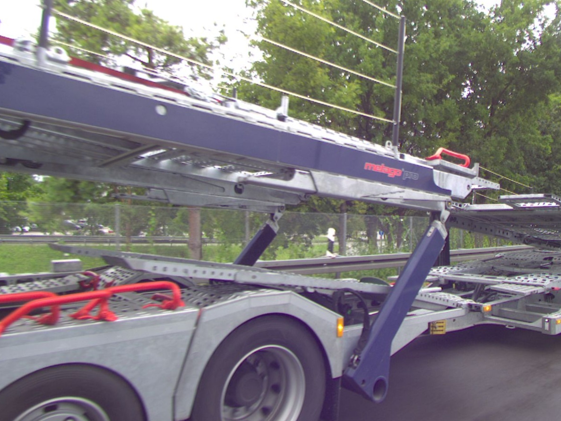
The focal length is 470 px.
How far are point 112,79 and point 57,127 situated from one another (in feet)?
1.04

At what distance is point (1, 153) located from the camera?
4.12 m

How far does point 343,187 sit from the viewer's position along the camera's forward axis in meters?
3.12

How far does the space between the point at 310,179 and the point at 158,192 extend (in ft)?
7.99

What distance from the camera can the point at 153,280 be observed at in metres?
4.43

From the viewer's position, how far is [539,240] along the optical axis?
9.92m

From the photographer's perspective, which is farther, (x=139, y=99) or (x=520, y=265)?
(x=520, y=265)

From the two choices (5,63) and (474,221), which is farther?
(474,221)

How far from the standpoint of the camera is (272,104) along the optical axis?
2.81m

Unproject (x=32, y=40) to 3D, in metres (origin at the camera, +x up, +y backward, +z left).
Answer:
(0.69, -2.10, 1.04)

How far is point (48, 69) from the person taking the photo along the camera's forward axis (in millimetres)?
2091

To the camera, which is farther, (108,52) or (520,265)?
(520,265)

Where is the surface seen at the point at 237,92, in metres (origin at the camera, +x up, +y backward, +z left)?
(0.67, -2.80, 0.24)

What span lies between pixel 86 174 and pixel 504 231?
298 inches

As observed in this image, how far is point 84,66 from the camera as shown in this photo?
2.18 m

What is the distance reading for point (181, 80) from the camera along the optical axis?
8.01 ft

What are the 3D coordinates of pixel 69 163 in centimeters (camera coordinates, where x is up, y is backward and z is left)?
(40, -434, 185)

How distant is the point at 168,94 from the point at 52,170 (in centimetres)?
251

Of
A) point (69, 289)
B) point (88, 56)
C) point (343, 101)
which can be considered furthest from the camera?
point (69, 289)

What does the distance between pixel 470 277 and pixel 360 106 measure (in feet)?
14.1

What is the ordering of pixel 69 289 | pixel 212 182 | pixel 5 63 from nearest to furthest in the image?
1. pixel 5 63
2. pixel 69 289
3. pixel 212 182

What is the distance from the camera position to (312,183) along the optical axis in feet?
9.72

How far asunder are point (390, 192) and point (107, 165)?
2761mm
